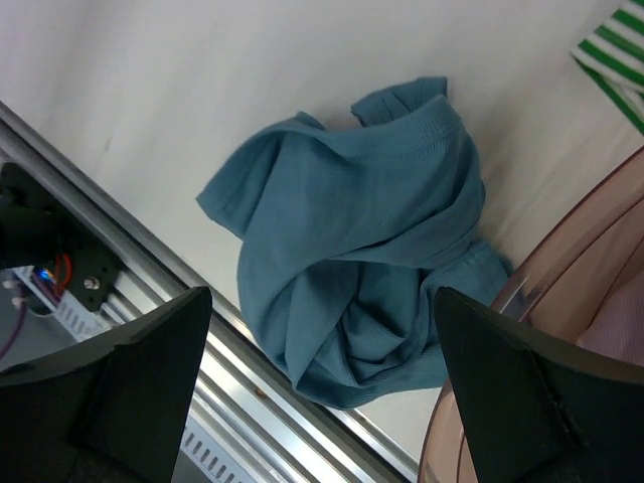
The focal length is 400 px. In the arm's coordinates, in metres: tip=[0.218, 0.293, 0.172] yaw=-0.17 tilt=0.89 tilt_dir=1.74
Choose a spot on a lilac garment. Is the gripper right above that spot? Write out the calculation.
Lilac garment: at (616, 332)
Spot straight below the gripper: (397, 265)
Gap right in the image ≈ 0.122 m
Gap up in the image ≈ -0.030 m
Image right, in the arm's axes = (cos(yaw), sin(yaw)) = (cos(-0.17), sin(-0.17)) = (0.986, -0.169)
Image up, in the arm's axes = (-sin(yaw), cos(yaw)) = (0.169, 0.986)
Move = gap right * image right + gap up * image up = 0.122 * (0.986, -0.169) + (-0.030) * (0.169, 0.986) = (0.115, -0.050) m
New position = tip + move = (0.218, 0.293) + (0.115, -0.050) = (0.333, 0.243) m
Distance to move = sqrt(0.115^2 + (-0.050)^2) = 0.125 m
Lined up (within 0.02 m)? 0.125 >= 0.02, so no
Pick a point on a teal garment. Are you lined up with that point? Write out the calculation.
Teal garment: at (356, 220)
Spot straight below the gripper: (397, 265)
Gap right in the image ≈ -0.012 m
Gap up in the image ≈ 0.030 m
Image right, in the arm's axes = (cos(yaw), sin(yaw)) = (cos(-0.17), sin(-0.17)) = (0.986, -0.169)
Image up, in the arm's axes = (-sin(yaw), cos(yaw)) = (0.169, 0.986)
Move = gap right * image right + gap up * image up = -0.012 * (0.986, -0.169) + 0.030 * (0.169, 0.986) = (-0.007, 0.032) m
New position = tip + move = (0.218, 0.293) + (-0.007, 0.032) = (0.211, 0.325) m
Distance to move = sqrt((-0.007)^2 + 0.032^2) = 0.033 m
Lined up (within 0.02 m)? 0.033 >= 0.02, so no
